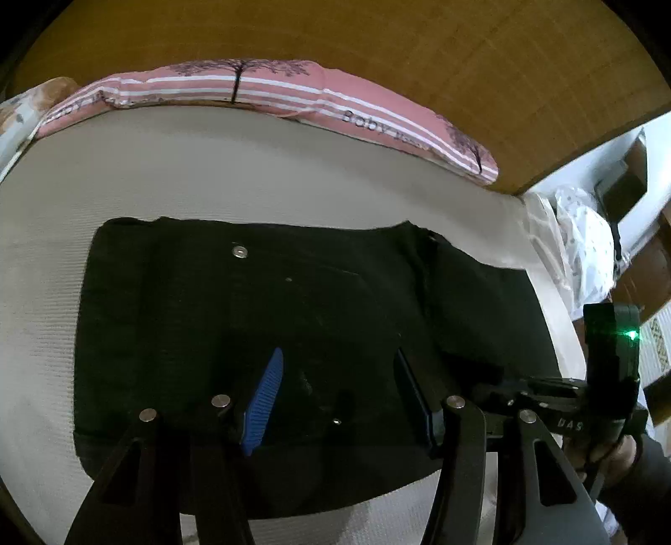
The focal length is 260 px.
Of point x=290, y=206 and point x=365, y=266, which sits deeper in the scene? Answer: Point x=290, y=206
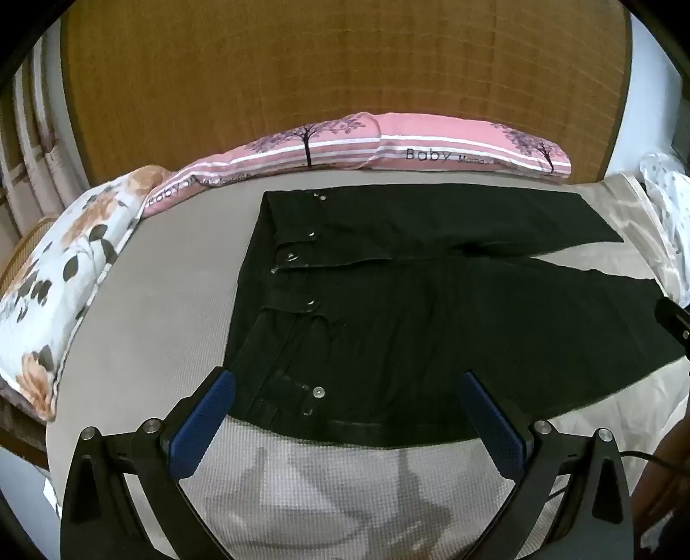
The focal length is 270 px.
Of point x=434, y=211 and point x=510, y=314, which sits deeper in the scene? Answer: Point x=434, y=211
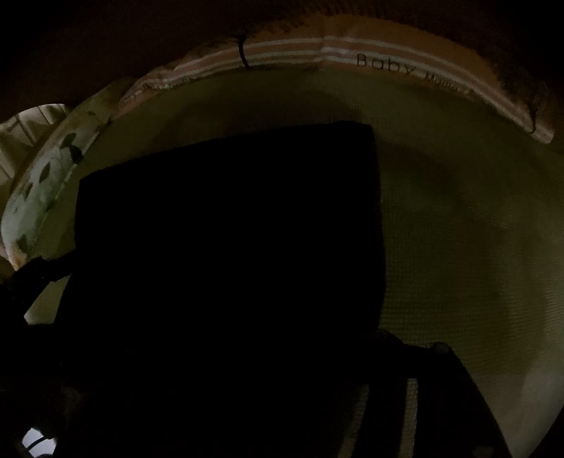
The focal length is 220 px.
Of point x=428, y=342 and point x=330, y=103, which sits deeper in the scene? Answer: Point x=330, y=103
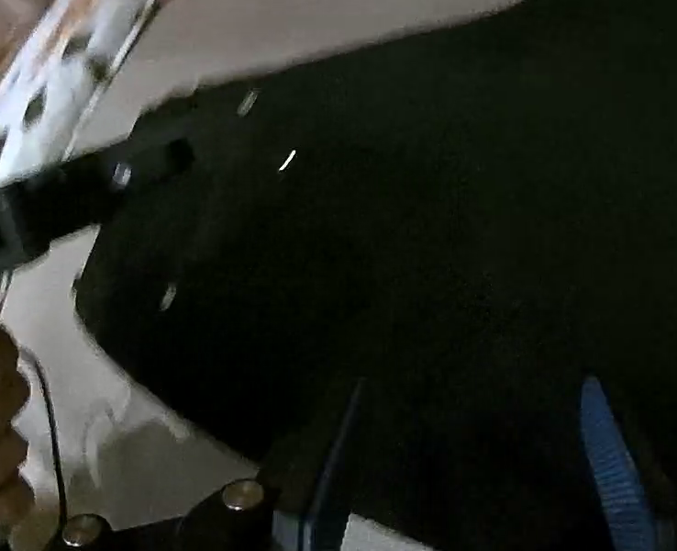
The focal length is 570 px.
Of point x=274, y=102 and point x=482, y=202, which sits deeper in the scene? Answer: Point x=274, y=102
